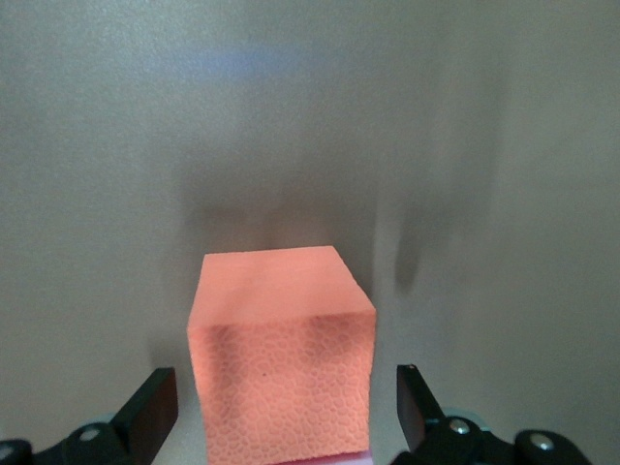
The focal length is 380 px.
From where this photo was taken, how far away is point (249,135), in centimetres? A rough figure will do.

about 16 centimetres

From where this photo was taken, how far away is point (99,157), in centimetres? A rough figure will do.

about 15 centimetres

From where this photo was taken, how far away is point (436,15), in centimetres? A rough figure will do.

about 15 centimetres

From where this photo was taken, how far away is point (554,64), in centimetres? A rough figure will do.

about 17 centimetres

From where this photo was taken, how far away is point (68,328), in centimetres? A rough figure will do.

about 17 centimetres

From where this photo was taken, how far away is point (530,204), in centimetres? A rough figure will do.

about 19 centimetres

